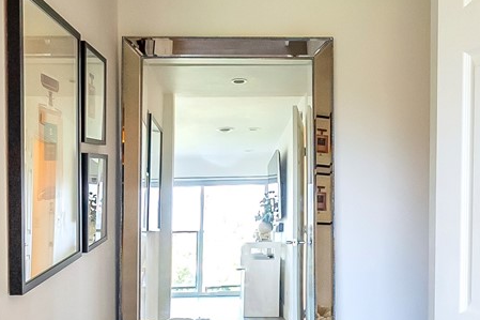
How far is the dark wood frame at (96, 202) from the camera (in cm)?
183.5
